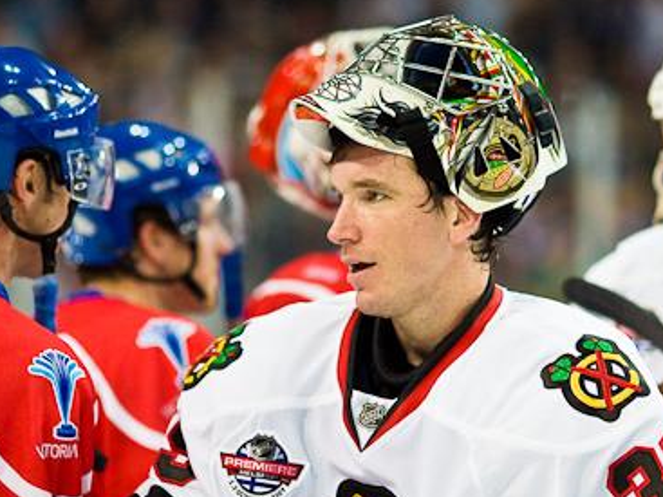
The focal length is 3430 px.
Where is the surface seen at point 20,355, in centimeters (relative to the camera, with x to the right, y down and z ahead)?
(-46, 16, 507)

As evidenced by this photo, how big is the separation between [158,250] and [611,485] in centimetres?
302

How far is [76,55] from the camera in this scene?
53.0 ft

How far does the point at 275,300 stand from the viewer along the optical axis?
790 cm

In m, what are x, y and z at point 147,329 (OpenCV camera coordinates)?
(-0.36, 0.16, 6.74)

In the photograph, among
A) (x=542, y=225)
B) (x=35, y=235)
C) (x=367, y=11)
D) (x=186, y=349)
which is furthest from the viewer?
(x=367, y=11)

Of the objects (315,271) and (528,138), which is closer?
(528,138)

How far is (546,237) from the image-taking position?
576 inches

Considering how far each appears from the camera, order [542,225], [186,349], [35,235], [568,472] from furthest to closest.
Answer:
[542,225] → [186,349] → [35,235] → [568,472]

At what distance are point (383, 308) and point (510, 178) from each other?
265 millimetres

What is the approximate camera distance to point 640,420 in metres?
4.40

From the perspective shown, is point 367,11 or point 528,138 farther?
point 367,11

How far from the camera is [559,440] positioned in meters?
4.39

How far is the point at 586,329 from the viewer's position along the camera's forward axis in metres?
4.69

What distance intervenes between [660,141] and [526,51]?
2736 millimetres

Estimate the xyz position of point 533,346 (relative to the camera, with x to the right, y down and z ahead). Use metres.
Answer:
(0.27, 0.13, 4.62)

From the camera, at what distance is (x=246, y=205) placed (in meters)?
14.0

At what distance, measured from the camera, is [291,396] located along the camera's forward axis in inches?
192

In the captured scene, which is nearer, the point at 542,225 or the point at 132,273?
the point at 132,273

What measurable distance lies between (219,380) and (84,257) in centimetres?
221

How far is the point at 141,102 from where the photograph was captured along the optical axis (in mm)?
14008

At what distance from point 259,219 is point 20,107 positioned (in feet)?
27.8

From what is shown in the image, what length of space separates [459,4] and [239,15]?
154 centimetres
